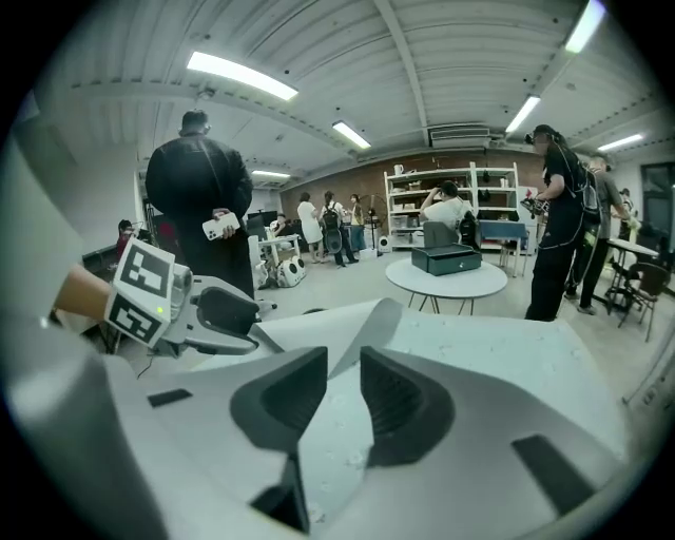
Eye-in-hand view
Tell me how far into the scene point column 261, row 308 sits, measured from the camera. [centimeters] approximately 178.6 centimeters
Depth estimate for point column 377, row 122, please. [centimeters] approximately 246.8 centimeters
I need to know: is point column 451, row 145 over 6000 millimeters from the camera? no
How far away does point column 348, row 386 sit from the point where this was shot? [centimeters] approximately 21.1 centimeters
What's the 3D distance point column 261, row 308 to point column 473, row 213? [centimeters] approximately 258.4 centimeters
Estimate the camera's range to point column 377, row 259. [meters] approximately 3.378 meters
